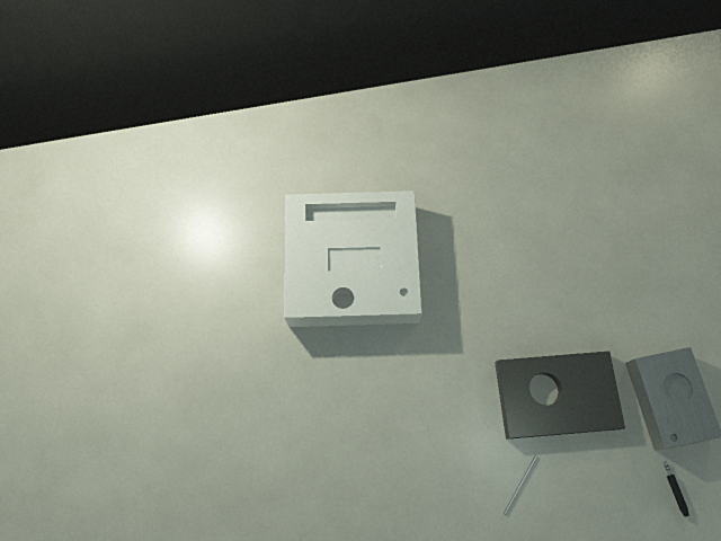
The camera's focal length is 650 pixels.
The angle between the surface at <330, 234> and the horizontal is 0°.
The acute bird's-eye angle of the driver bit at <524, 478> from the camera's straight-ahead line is 34°.
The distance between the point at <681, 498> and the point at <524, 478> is 154 millimeters.
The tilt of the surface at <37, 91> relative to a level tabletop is 90°.
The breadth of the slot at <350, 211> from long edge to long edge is 20 millimeters.
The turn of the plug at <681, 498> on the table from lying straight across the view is 74°.
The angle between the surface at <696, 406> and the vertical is 90°.
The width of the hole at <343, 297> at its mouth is 23 millimeters.
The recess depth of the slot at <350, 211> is 12 millimeters.
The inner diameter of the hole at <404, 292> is 9 millimeters.
